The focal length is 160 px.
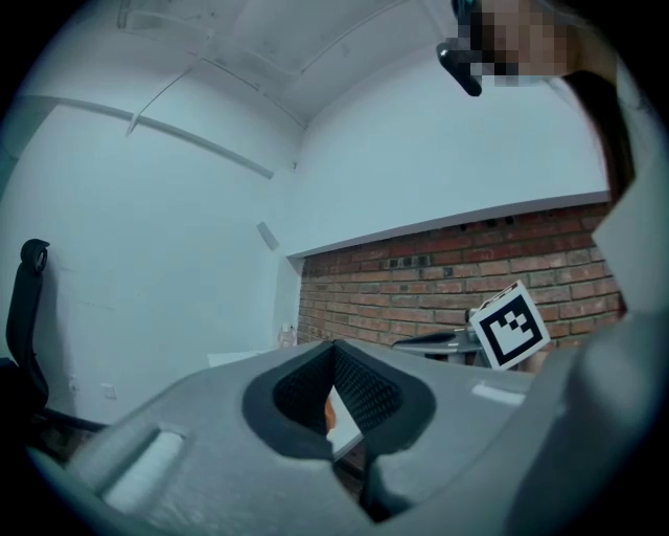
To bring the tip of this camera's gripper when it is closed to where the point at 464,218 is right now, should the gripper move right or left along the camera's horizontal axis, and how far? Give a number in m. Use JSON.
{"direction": "right", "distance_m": 0.460}

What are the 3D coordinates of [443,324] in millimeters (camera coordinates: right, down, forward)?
(427, 228, 527)

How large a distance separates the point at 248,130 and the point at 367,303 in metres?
1.71

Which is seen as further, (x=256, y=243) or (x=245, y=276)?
(x=256, y=243)

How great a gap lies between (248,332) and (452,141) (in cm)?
159.4

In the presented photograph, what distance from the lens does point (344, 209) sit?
0.81 metres

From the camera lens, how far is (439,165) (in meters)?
0.51

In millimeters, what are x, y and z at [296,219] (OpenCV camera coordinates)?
(-287, -350, 1146)

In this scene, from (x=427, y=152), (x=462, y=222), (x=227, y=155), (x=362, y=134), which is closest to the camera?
(x=462, y=222)

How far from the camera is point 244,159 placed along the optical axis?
1050 millimetres

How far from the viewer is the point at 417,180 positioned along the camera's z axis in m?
0.56

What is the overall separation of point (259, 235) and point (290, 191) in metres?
0.48

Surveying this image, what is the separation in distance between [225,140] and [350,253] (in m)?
1.33

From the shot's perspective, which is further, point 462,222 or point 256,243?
point 256,243

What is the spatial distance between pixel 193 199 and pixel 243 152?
56.5cm

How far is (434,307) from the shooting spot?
567mm

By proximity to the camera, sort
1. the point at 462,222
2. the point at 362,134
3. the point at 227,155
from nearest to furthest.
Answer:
the point at 462,222 < the point at 362,134 < the point at 227,155

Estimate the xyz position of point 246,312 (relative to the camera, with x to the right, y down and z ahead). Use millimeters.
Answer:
(-630, 334, 1019)

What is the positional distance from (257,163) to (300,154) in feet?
1.76

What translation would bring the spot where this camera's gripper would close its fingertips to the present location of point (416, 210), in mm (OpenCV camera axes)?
(306, -263, 438)

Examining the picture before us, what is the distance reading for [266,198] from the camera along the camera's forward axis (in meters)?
1.22

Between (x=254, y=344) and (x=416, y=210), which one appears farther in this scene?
(x=254, y=344)

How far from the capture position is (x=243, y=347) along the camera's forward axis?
0.96m

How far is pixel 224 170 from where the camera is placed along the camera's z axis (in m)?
0.96

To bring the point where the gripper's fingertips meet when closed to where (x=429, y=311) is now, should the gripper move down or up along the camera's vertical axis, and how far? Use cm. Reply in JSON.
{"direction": "down", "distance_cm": 13.4}

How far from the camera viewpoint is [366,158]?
0.79 m

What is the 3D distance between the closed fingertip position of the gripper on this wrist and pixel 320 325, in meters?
0.94
